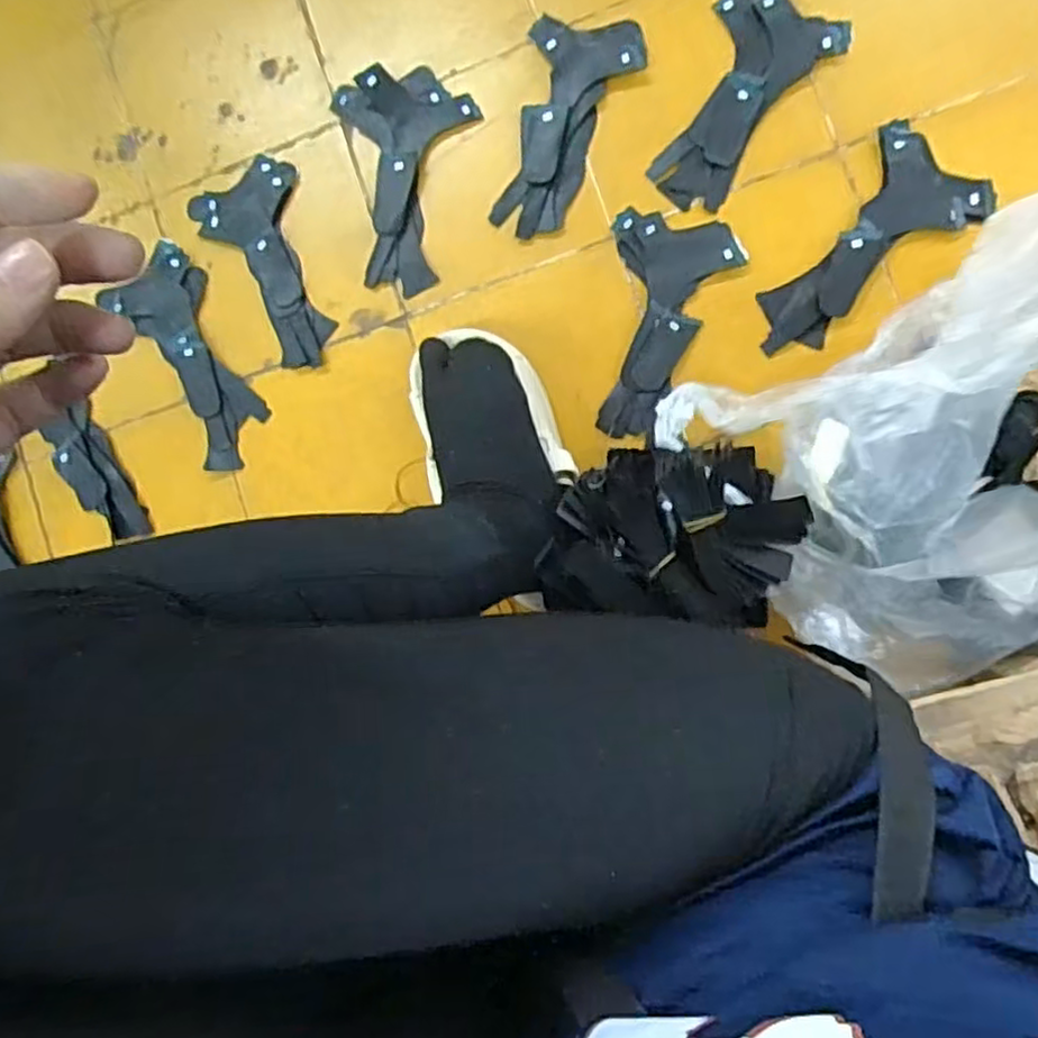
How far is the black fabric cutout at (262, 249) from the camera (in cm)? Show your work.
Opposite edges: (207, 192), (319, 367)
Actual size ≈ 18.7 cm
Apparent size = √((319 − 207)² + (367 − 192)²) = 208 px
Focal length ≈ 780 px
Depth = focal length × actual size ÷ apparent size = 780 × 18.7 ÷ 208 = 70.1 cm
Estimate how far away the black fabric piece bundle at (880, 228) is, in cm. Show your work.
Opposite edges: (926, 139), (767, 356)
Actual size ≈ 22.0 cm
Apparent size = √((926 − 767)² + (356 − 139)²) = 269 px
Depth = focal length × actual size ÷ apparent size = 780 × 22.0 ÷ 269 = 63.8 cm
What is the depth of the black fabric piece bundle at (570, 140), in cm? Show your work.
Opposite edges: (592, 28), (547, 234)
Actual size ≈ 18.4 cm
Apparent size = √((592 − 547)² + (234 − 28)²) = 211 px
Depth = focal length × actual size ÷ apparent size = 780 × 18.4 ÷ 211 = 68.0 cm
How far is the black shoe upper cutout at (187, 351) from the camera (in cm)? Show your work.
Opposite edges: (121, 285), (241, 469)
Actual size ≈ 19.9 cm
Apparent size = √((241 − 121)² + (469 − 285)²) = 220 px
Depth = focal length × actual size ÷ apparent size = 780 × 19.9 ÷ 220 = 70.6 cm
